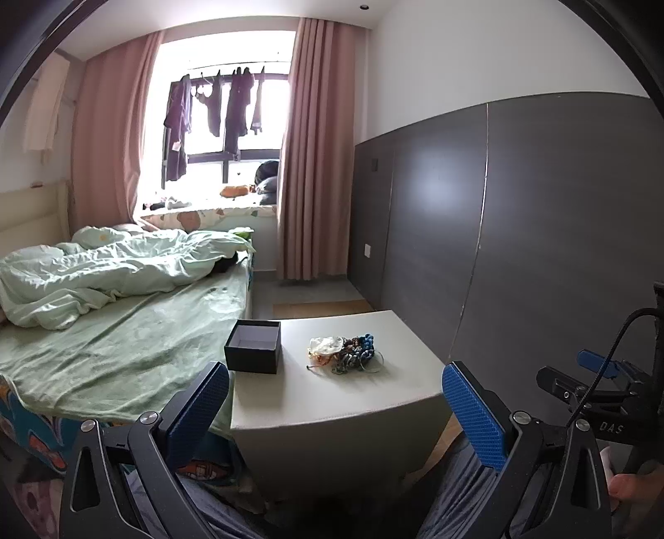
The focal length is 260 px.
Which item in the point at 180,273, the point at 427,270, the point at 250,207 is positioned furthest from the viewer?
the point at 250,207

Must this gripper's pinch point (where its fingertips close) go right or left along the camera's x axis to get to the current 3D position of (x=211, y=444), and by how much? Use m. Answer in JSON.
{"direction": "left", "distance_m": 0.206}

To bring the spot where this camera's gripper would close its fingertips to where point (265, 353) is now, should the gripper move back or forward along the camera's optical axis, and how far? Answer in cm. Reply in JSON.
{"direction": "forward", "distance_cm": 32.7}

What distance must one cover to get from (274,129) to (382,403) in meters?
2.892

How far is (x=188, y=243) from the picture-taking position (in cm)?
118.6

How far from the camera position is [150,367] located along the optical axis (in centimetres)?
43.4

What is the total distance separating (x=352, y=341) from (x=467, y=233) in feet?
2.043

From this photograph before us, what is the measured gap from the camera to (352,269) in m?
2.148

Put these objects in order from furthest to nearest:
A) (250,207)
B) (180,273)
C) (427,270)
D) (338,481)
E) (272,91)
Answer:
(272,91) → (250,207) → (427,270) → (180,273) → (338,481)

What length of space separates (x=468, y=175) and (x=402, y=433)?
0.877 metres

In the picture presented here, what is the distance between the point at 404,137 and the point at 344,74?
100.6 centimetres

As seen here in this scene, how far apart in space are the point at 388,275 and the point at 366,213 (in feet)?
1.733

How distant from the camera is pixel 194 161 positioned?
2.343 metres

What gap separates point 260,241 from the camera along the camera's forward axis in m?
2.013

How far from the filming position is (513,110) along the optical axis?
509 millimetres

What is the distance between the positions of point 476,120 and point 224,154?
8.673 ft

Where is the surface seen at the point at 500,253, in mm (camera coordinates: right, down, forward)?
(545, -113, 700)

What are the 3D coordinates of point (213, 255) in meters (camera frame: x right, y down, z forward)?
(-0.507, -0.139, 0.993)

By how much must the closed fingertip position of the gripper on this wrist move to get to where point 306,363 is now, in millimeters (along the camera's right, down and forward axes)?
(-56, 124, 388)

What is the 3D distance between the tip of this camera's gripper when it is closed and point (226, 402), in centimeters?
36.4

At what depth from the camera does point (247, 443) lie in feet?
1.149

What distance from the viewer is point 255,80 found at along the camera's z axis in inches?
69.77

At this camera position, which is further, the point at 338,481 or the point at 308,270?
the point at 308,270

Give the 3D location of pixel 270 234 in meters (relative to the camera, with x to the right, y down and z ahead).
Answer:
(-0.516, -0.440, 2.008)

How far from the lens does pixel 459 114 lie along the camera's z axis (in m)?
0.755

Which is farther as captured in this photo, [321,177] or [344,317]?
[321,177]

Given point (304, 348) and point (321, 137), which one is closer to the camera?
point (304, 348)
